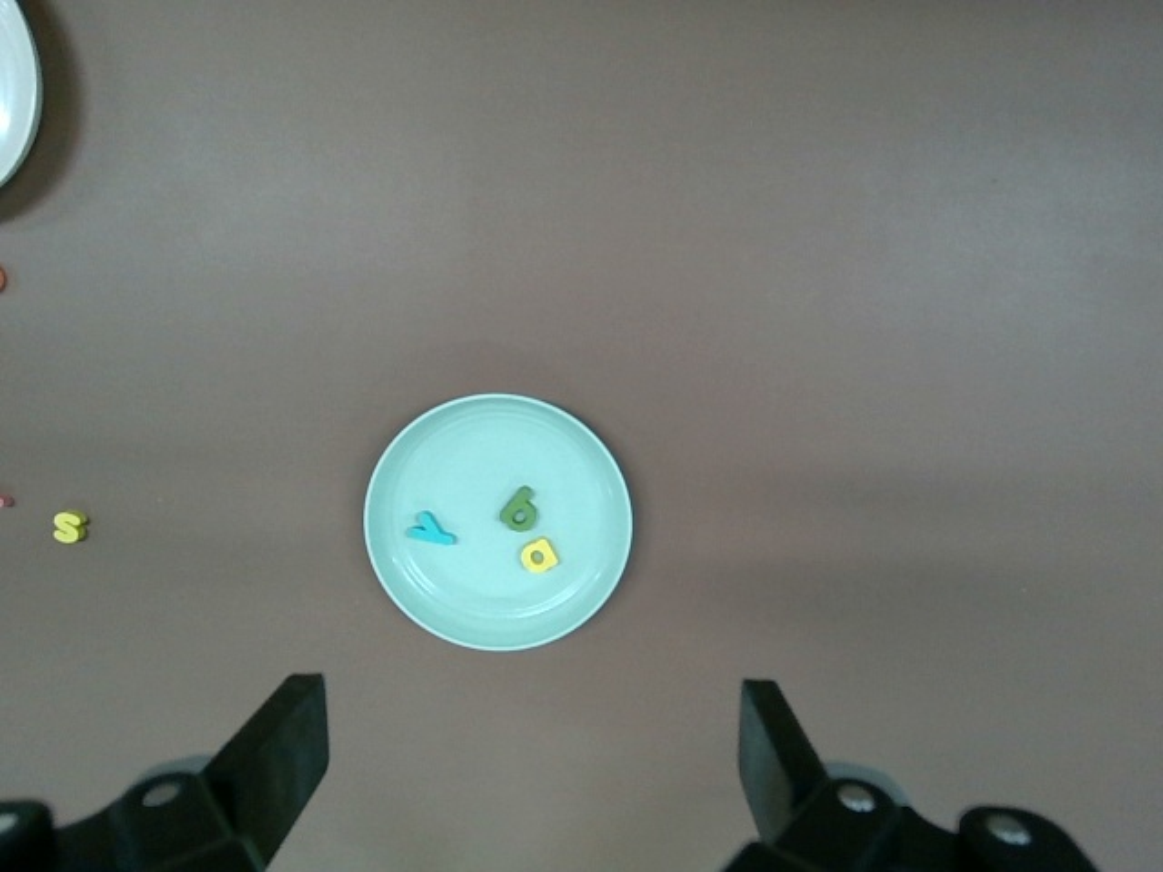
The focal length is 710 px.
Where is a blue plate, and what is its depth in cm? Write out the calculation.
Position in the image: (498, 518)
Edges: (366, 522), (631, 522)
Size in the image = 631 - 366 = 265 px
Physical size ≈ 19.8 cm
Depth = focal length × physical size / size in the image = 710 × 19.8 / 265 = 53.0 cm
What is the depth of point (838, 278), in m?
0.513
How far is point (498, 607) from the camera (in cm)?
55.5
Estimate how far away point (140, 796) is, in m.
0.104
